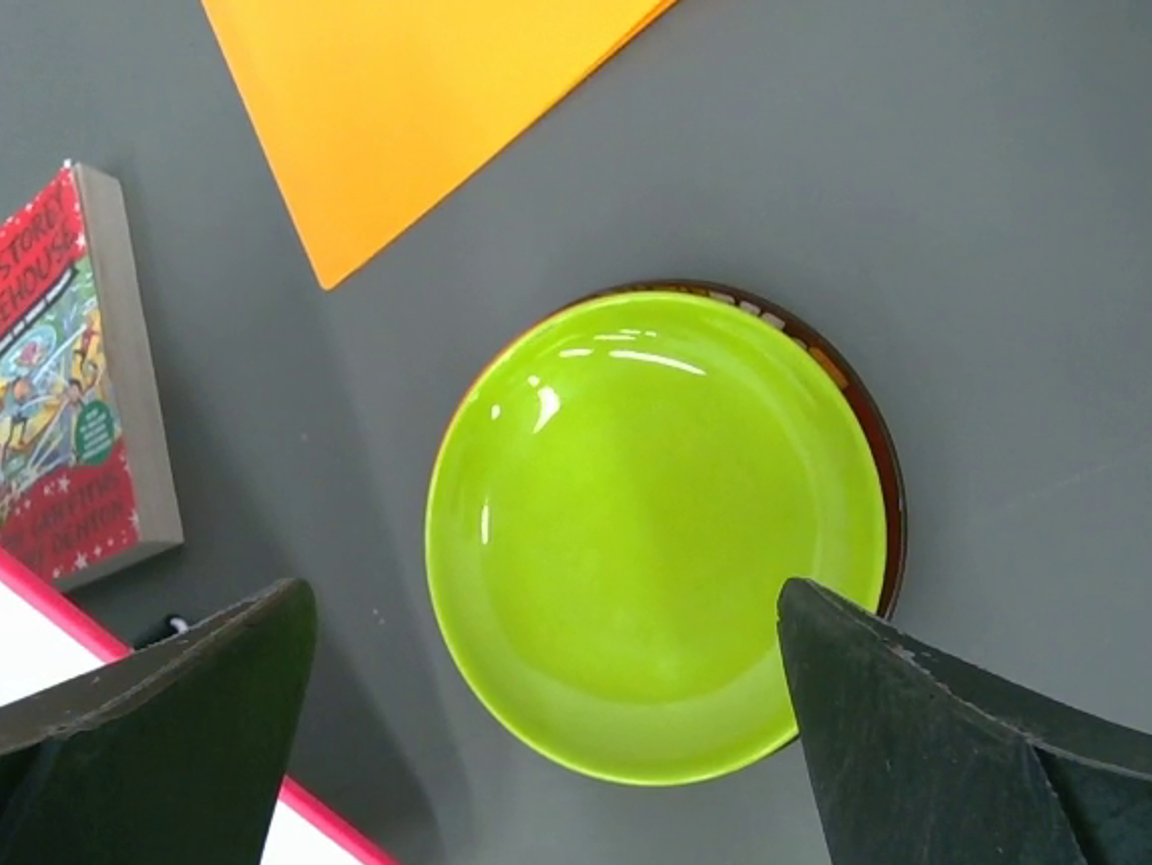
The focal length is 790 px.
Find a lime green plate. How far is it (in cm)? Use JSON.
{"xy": [653, 462], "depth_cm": 25.7}
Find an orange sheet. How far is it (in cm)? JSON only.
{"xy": [380, 101], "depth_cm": 33.0}
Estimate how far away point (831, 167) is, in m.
0.251
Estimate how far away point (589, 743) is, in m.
0.245
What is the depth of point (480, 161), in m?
0.307
